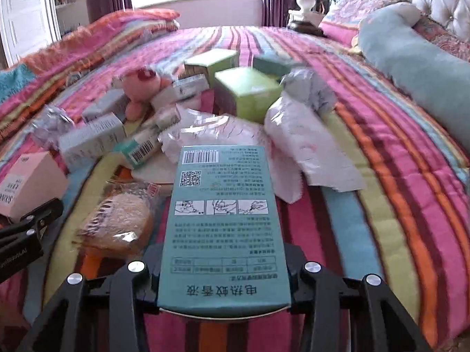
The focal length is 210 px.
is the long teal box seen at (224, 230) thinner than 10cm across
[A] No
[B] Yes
[B]
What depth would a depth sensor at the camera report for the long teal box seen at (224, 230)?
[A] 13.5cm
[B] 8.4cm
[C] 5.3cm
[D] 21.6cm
[B]
